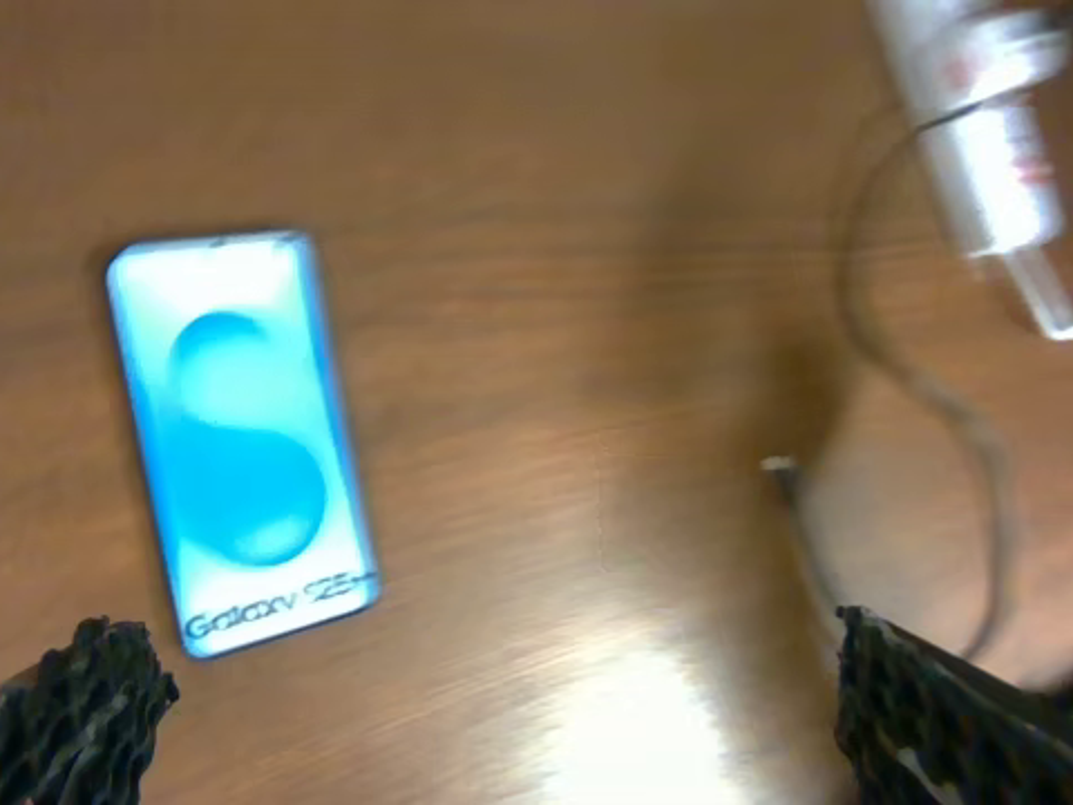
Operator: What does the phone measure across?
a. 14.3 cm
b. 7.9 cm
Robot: b
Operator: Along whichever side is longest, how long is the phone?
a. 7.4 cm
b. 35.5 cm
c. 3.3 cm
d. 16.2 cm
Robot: d
